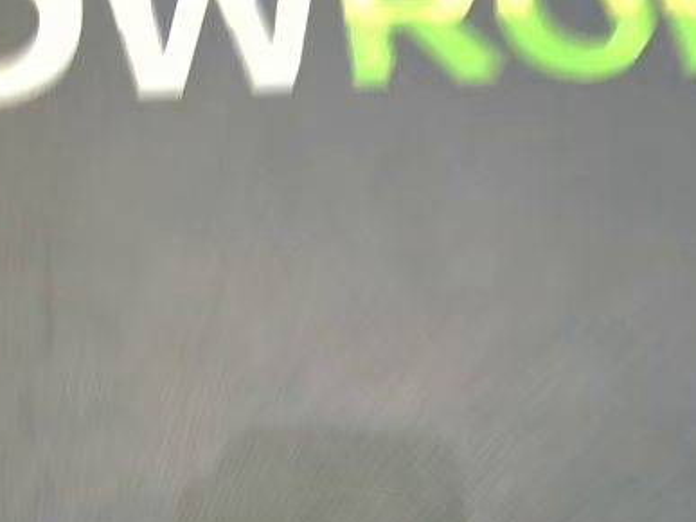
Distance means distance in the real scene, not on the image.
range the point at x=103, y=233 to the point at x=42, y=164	31 millimetres.
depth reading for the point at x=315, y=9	234 millimetres.
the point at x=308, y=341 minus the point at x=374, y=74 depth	-38 millimetres.
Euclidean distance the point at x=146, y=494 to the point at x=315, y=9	172 millimetres.
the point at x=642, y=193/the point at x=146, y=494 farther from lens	The point at x=642, y=193.
